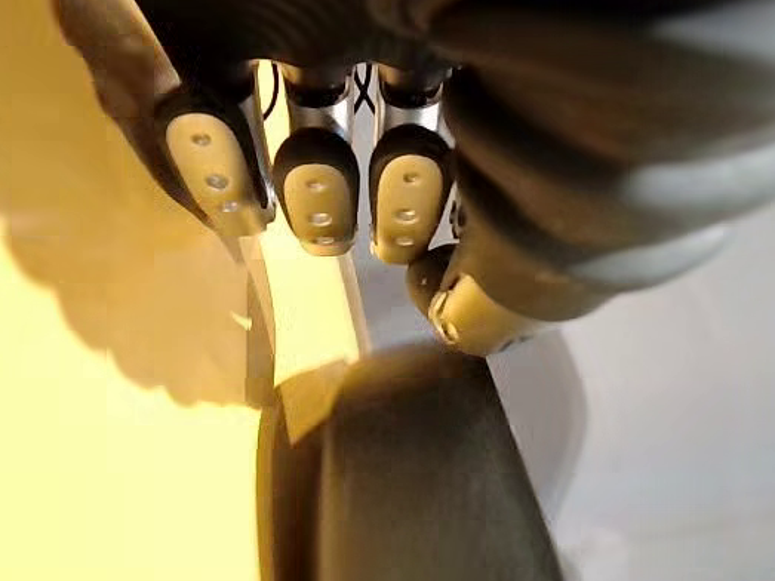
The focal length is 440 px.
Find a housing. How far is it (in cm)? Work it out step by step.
Location: (403, 498)
Opposite edges: (260, 478), (528, 478)
Apparent size = 528 - 260 = 268 px
Real size ≈ 6.6 cm
Distance from the camera = focal length * real size / apparent size = 440 * 6.6 / 268 = 10.8 cm
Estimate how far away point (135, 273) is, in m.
0.091
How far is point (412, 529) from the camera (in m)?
0.110
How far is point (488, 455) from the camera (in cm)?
10.7
